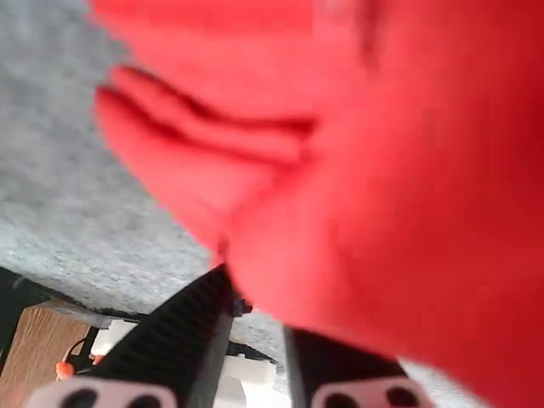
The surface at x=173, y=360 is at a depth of 8.5 cm.
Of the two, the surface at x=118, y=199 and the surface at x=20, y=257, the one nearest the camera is the surface at x=118, y=199.
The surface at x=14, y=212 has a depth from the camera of 11.3 cm.
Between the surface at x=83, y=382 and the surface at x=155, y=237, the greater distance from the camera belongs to the surface at x=155, y=237.
